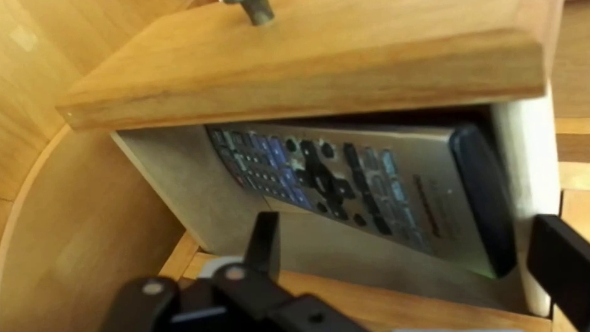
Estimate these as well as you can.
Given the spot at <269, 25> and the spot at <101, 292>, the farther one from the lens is the spot at <101, 292>.
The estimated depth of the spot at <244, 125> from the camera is 18.8 centimeters.
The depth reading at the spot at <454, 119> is 13.0 centimeters.
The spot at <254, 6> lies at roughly 17.3 centimeters from the camera.
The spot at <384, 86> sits 12.8 centimeters from the camera.
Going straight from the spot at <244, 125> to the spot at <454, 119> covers 8.8 centimeters.
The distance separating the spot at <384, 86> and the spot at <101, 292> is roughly 29.6 centimeters.
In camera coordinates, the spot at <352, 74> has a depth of 13.0 centimeters.
